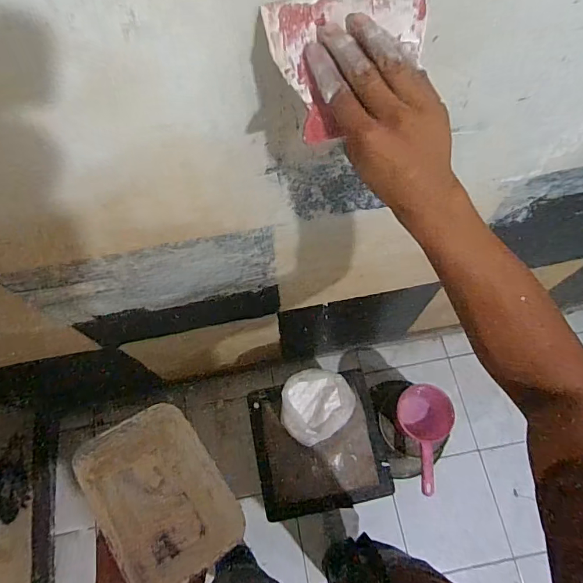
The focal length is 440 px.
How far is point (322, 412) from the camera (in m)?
0.960
